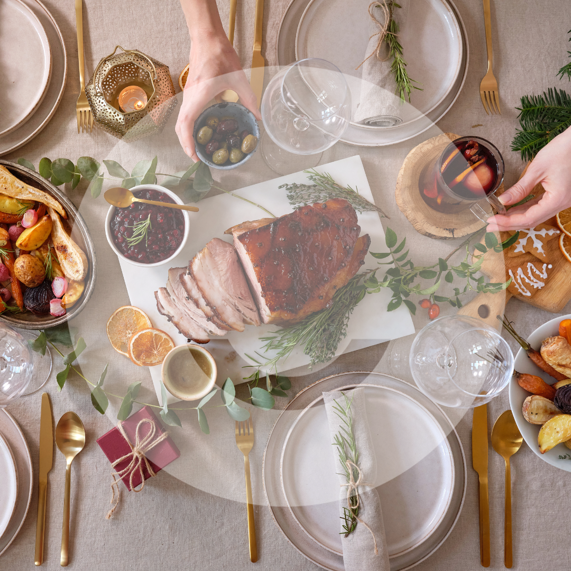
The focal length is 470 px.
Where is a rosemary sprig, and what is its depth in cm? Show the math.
Location: (345, 456)
Edge pixels: (343, 393), (351, 531)
Apparent size = sqrt((351 - 343)^2 + (531 - 393)^2) = 138 px
Physical size ≈ 17.3 cm
Distance = focal length * physical size / apparent size = 470 * 17.3 / 138 = 58.9 cm
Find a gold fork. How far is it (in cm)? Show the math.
Location: (245, 450)
Edge pixels: (243, 422), (254, 562)
Apparent size = sqrt((254 - 243)^2 + (562 - 422)^2) = 140 px
Physical size ≈ 18.7 cm
Distance = focal length * physical size / apparent size = 470 * 18.7 / 140 = 62.8 cm
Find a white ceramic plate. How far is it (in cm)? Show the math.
Location: (395, 479)
Edge pixels: (283, 475), (452, 468)
Apparent size = sqrt((452 - 283)^2 + (475 - 468)^2) = 169 px
Physical size ≈ 21.9 cm
Distance = focal length * physical size / apparent size = 470 * 21.9 / 169 = 60.9 cm
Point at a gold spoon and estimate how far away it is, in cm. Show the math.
Location: (69, 450)
Edge pixels: (63, 566), (71, 412)
Apparent size = sqrt((71 - 63)^2 + (566 - 412)^2) = 154 px
Physical size ≈ 20.9 cm
Distance = focal length * physical size / apparent size = 470 * 20.9 / 154 = 63.8 cm
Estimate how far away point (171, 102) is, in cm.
60.9
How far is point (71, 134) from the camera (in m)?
0.654
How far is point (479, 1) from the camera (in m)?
0.665
